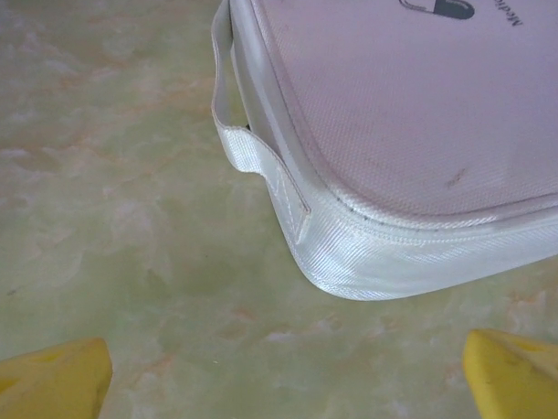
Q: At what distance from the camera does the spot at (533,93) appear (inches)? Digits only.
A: 6.2
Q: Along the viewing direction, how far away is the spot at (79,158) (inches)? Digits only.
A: 9.0
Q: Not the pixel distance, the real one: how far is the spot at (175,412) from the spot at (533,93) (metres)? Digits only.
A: 0.219
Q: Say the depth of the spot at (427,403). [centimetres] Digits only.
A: 17.5
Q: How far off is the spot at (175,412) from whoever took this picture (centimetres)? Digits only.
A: 16.4
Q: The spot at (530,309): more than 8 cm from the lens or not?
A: Yes.
